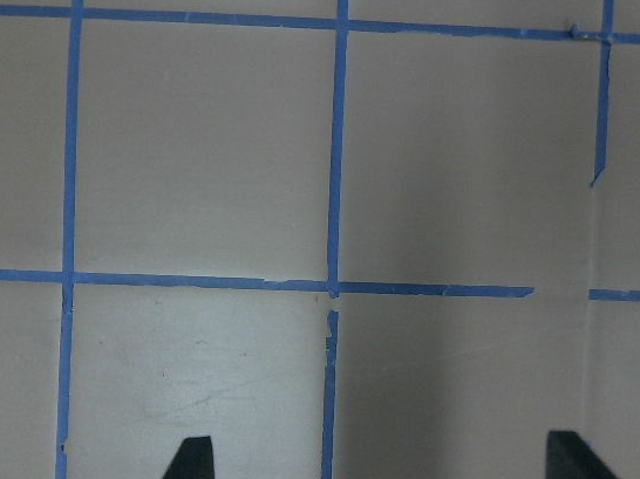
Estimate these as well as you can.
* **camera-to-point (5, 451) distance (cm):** 49.8
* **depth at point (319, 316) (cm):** 49.9
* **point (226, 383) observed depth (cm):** 49.9
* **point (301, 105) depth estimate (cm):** 50.1
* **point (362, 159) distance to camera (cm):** 50.1
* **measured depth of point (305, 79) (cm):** 50.2
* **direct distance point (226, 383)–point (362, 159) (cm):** 24.1
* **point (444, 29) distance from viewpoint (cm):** 50.2
